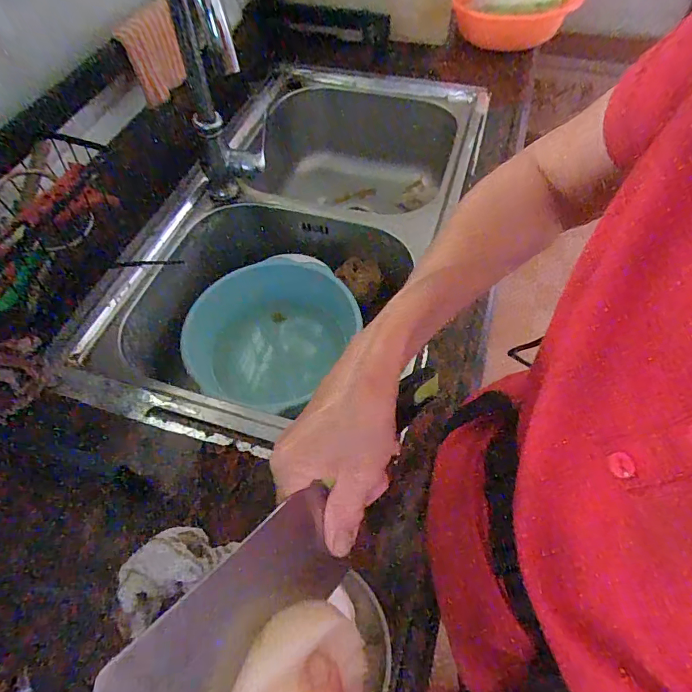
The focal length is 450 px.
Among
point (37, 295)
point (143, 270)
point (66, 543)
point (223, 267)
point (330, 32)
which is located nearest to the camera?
point (66, 543)

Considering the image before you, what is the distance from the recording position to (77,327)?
56.3 centimetres

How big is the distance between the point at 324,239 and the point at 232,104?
33.1 centimetres

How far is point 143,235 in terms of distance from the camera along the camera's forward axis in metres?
0.634

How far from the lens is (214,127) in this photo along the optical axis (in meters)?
0.620

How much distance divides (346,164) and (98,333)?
617mm

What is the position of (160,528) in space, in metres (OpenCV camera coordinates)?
(-0.180, 0.177, 0.433)

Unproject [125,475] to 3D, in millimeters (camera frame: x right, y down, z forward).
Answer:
(-227, 133, 460)

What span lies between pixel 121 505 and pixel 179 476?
0.193ft

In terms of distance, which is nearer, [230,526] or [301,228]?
[230,526]

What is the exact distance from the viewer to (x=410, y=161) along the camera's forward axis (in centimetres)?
94.3

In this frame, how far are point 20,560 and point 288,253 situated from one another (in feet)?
1.703

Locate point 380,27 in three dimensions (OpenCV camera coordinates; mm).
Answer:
(72, -658, 923)

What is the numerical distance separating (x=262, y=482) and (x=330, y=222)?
16.46 inches

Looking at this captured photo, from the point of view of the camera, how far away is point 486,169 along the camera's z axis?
0.748 metres

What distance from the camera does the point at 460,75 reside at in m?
0.883

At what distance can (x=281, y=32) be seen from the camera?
0.888m

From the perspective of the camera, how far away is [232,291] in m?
0.725

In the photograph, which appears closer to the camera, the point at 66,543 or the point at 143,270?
the point at 66,543

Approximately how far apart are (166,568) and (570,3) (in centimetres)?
111.8

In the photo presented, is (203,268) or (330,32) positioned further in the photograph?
(330,32)

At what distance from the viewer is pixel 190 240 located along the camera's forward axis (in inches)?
26.53

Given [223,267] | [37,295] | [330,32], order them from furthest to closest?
[330,32] > [223,267] > [37,295]
